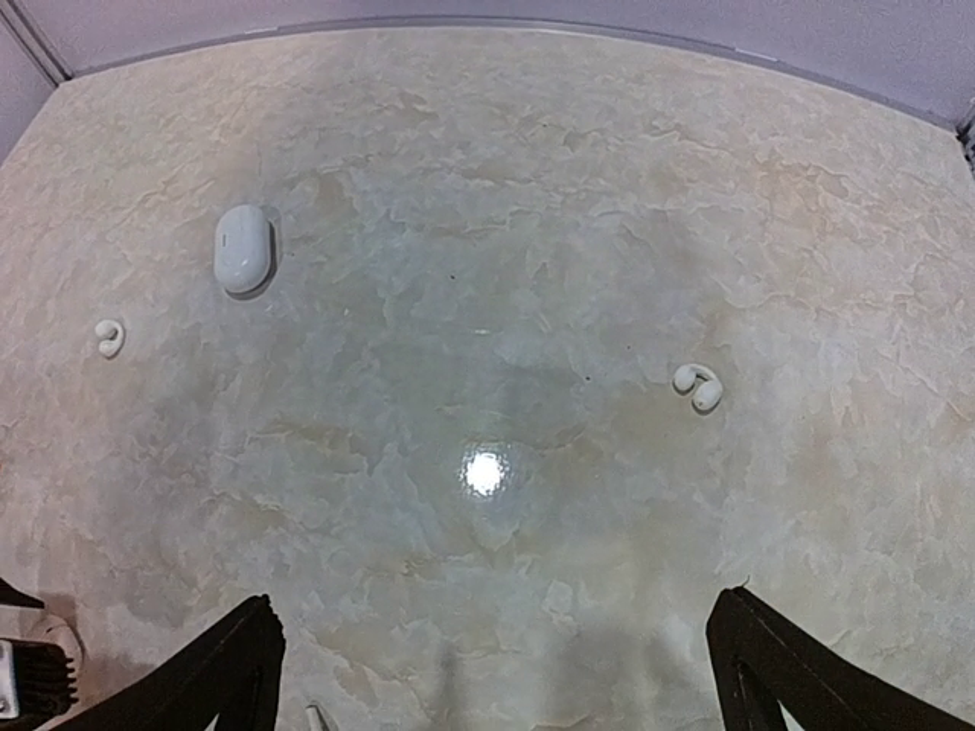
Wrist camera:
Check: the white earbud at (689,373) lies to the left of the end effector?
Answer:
no
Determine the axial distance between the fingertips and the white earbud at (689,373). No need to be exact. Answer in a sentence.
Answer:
Only counting the approach direction, the white earbud at (689,373) is forward of the fingertip plane by 18 centimetres.
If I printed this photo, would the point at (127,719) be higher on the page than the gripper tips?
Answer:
No.
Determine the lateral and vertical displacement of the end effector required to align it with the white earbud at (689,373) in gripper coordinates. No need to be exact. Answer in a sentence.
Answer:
To center the white earbud at (689,373) on the tool axis, the gripper moves 11 centimetres to the right and 3 centimetres down.
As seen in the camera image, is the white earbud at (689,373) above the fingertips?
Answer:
Yes.
